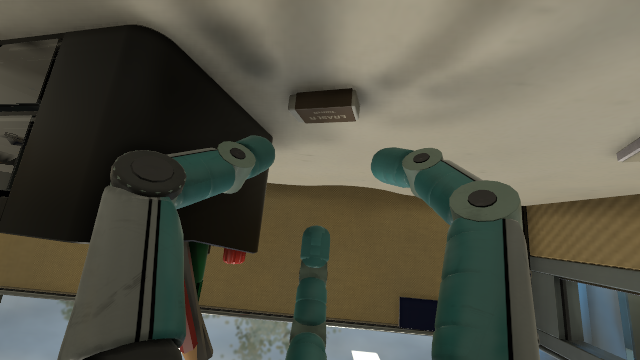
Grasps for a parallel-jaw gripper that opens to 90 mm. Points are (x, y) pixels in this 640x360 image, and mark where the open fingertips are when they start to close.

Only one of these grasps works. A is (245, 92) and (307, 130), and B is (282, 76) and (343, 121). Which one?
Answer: B

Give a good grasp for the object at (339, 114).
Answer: [[255, 103], [402, 101]]

